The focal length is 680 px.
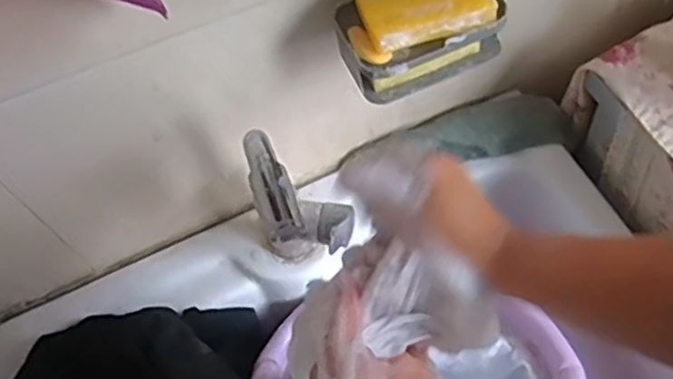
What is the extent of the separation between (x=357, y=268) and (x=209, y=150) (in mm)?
307

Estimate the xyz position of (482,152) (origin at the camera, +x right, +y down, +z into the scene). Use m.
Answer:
(0.172, -0.043, 0.787)

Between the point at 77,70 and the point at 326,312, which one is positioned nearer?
the point at 326,312

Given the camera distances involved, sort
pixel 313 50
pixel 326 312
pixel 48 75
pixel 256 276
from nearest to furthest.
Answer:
pixel 326 312 < pixel 48 75 < pixel 313 50 < pixel 256 276

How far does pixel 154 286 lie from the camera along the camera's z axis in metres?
0.755

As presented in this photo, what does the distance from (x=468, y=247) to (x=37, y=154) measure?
0.392 m

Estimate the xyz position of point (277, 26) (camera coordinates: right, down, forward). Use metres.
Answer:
(-0.049, -0.140, 0.598)

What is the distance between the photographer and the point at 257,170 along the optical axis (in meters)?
0.540

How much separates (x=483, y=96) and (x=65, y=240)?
0.475 metres

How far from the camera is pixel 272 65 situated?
25.07 inches

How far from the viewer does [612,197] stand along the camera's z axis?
2.453ft

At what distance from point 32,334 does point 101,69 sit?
0.324m

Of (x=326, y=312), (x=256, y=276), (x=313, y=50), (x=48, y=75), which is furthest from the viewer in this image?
(x=256, y=276)

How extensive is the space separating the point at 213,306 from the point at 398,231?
0.386 m

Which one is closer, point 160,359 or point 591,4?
point 160,359

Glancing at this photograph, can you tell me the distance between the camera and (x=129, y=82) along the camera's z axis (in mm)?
587

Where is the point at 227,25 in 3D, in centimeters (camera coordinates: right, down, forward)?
(-8.8, -13.5, 57.5)

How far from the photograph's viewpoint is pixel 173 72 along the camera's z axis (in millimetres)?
594

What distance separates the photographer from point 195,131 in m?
0.662

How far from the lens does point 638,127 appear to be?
0.671 metres

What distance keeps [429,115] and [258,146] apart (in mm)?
283

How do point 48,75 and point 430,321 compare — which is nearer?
point 430,321

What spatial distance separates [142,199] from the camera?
27.91 inches
